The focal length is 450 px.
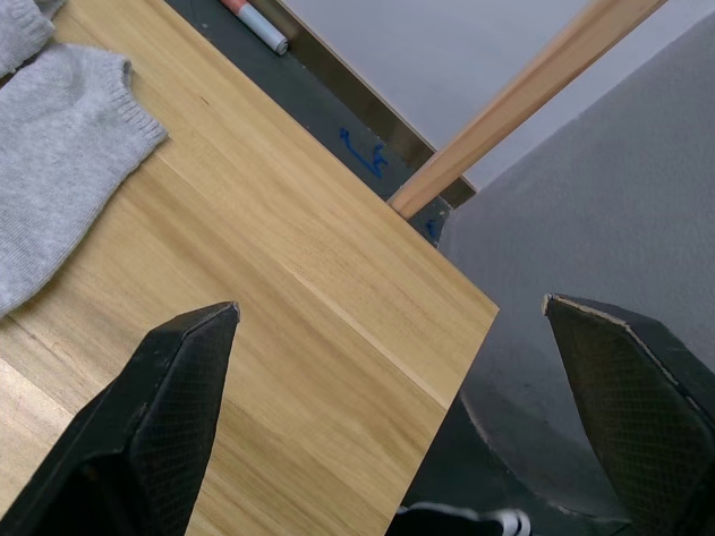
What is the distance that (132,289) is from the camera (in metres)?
0.223

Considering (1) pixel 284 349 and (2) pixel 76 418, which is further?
(1) pixel 284 349

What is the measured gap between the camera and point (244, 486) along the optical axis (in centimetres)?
20.6

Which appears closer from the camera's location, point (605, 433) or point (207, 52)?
point (605, 433)

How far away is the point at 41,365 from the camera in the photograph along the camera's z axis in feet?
0.628

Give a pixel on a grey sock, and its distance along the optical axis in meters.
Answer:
(51, 166), 0.226 meters

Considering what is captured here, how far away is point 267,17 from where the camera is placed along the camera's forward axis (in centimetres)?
110.7

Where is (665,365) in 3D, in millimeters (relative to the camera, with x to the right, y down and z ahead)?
(47, 15, 66)

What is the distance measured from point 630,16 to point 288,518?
316mm

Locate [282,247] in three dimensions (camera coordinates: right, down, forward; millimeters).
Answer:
(-46, -12, 273)

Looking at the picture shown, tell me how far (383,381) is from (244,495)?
95mm

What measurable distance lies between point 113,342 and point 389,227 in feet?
0.612

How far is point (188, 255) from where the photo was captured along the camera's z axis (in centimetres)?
24.5

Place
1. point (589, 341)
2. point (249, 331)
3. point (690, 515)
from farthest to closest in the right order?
point (249, 331) → point (589, 341) → point (690, 515)

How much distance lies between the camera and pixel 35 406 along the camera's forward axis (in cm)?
18.5

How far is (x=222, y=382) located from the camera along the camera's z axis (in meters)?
0.094

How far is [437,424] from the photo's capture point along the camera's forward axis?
0.855 feet

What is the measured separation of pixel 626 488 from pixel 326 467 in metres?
0.173
